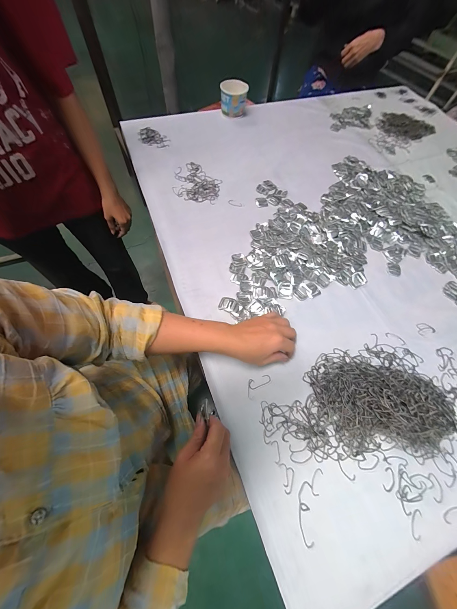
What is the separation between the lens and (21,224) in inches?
23.05

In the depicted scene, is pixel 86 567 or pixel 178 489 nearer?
pixel 86 567

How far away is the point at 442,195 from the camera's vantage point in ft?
2.231

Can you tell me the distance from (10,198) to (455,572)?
3.926 ft

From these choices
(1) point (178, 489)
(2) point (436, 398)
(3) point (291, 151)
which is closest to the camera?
(1) point (178, 489)

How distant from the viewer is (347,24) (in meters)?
0.948

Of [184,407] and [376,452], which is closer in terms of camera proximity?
[376,452]

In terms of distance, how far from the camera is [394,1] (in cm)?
86.1

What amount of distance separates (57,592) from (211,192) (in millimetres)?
698

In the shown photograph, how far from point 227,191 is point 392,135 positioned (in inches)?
25.68

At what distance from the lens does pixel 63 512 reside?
184mm

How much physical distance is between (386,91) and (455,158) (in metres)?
0.470

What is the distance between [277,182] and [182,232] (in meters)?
0.318

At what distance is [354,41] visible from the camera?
85.9cm

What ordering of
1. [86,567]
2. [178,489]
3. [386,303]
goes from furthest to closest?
[386,303], [178,489], [86,567]

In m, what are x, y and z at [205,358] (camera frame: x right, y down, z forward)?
(-0.042, 0.100, 0.429)

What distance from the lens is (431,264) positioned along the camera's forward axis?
0.560 meters

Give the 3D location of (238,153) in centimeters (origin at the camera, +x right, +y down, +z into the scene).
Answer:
(3.2, -47.4, 73.1)

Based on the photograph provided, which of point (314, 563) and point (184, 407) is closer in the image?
point (314, 563)

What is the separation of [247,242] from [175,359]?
340mm

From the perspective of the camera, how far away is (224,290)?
1.630 ft

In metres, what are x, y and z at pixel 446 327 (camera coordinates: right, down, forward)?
(0.456, 0.048, 0.485)

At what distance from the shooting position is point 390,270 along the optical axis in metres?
0.548
